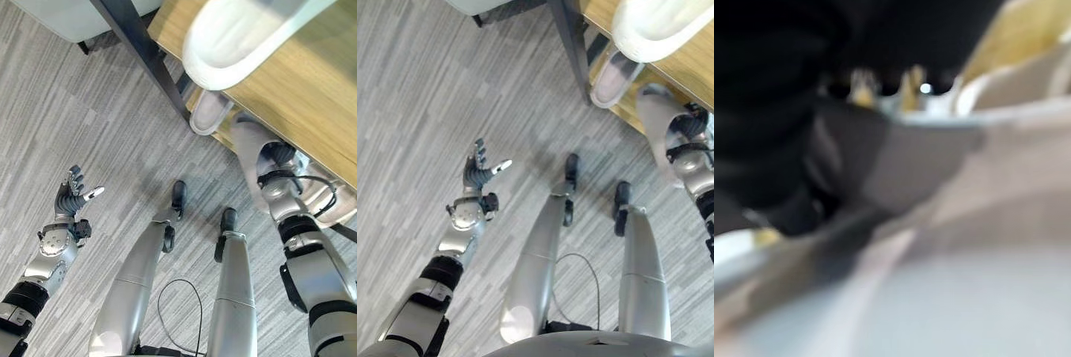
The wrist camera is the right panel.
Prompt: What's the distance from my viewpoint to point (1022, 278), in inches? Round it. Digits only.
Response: 3

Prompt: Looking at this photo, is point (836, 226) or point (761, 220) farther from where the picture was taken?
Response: point (836, 226)

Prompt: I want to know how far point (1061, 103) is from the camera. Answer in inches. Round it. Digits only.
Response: 4

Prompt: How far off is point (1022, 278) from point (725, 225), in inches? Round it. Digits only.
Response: 4

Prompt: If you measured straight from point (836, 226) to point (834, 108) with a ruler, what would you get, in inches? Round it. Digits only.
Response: 2

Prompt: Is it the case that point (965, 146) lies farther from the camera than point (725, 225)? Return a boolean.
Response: True

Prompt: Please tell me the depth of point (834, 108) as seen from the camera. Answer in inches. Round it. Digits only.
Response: 4

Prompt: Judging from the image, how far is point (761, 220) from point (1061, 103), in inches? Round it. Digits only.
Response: 5

